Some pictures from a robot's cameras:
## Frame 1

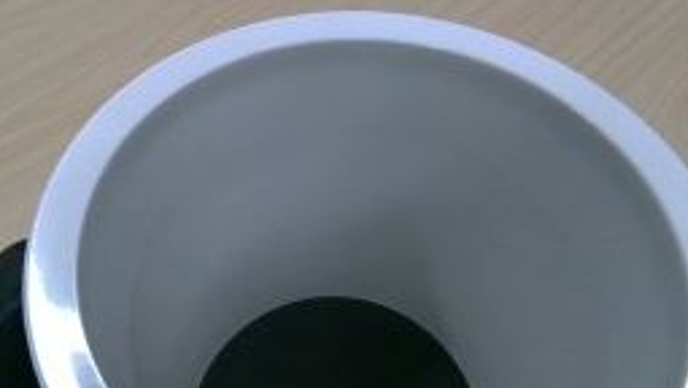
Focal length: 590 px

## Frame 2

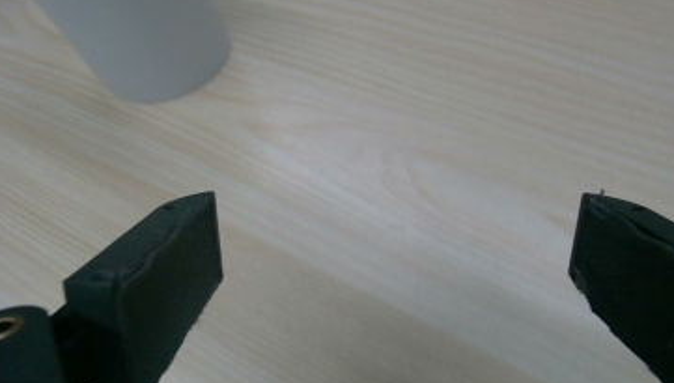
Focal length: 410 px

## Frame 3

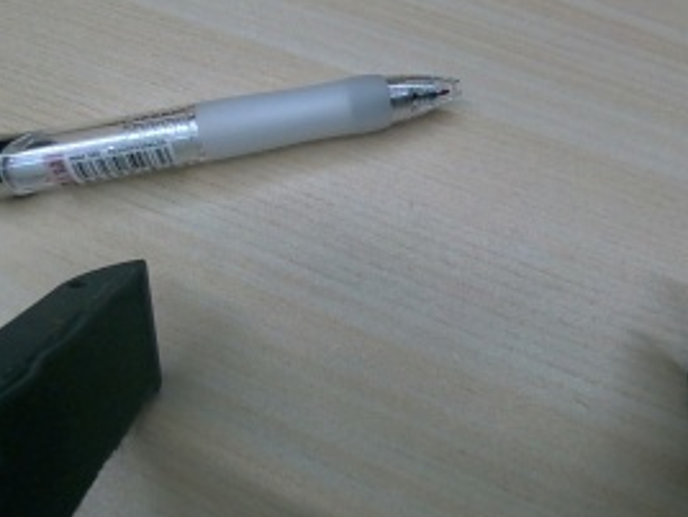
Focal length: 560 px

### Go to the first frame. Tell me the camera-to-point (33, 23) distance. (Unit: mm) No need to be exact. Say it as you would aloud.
Two hundred fifty-two millimetres.

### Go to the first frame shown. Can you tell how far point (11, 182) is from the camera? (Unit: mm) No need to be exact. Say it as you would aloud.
One hundred ninety-five millimetres.

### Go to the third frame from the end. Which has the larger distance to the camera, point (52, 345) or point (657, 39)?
Point (657, 39).

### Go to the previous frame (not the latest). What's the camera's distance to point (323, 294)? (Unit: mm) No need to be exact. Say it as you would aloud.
One hundred seventy-four millimetres.

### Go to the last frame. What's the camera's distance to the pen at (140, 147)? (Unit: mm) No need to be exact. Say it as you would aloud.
One hundred fourteen millimetres.

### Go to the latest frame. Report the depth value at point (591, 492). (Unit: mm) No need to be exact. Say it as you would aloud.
Ninety-two millimetres.

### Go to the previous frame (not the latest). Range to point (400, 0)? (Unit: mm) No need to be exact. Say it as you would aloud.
Two hundred seventy-four millimetres.

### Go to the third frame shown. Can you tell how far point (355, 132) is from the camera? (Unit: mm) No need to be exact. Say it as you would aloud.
One hundred twenty millimetres.

